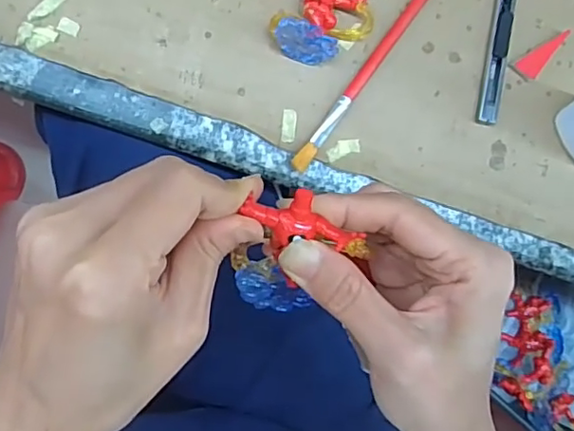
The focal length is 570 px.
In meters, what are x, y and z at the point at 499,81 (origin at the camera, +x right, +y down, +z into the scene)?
(0.126, -0.082, 0.344)

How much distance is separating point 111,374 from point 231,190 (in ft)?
0.233

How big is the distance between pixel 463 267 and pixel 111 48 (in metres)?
0.221

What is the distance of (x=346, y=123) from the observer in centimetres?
33.6

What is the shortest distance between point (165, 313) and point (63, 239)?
47 mm

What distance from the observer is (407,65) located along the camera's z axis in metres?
0.340

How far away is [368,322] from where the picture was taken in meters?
0.212

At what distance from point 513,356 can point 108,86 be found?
0.506 meters

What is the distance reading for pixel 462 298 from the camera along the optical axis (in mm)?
218

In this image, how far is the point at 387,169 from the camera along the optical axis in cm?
34.2

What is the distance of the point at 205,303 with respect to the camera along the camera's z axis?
204 mm

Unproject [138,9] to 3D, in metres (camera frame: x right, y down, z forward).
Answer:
(-0.084, -0.118, 0.312)

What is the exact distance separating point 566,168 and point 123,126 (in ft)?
0.879

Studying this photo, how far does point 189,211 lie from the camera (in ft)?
0.587

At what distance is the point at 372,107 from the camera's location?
33.9 centimetres

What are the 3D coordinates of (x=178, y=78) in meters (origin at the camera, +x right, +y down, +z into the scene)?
(-0.062, -0.079, 0.319)

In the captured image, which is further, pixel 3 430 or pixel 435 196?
pixel 435 196

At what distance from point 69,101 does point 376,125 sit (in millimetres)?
179

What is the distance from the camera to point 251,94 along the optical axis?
32.5cm
